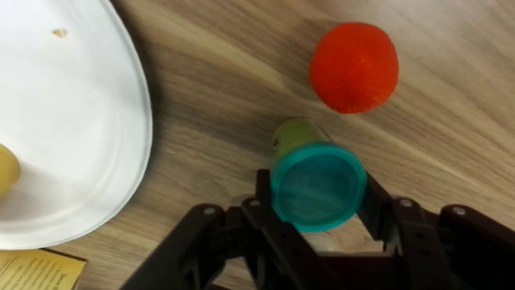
<question>If you cut the photo in half but wanted to keep the red ball, which half would you keep, left or right?</question>
<answer>right</answer>
<question>If this photo were mirrored side-to-side, on which side of centre would the red ball be: right or left?</question>
<answer>left</answer>
<question>To get the white plate at <72, 121> more centred, should the arm rotate the camera a bit left?</question>
<answer>yes</answer>
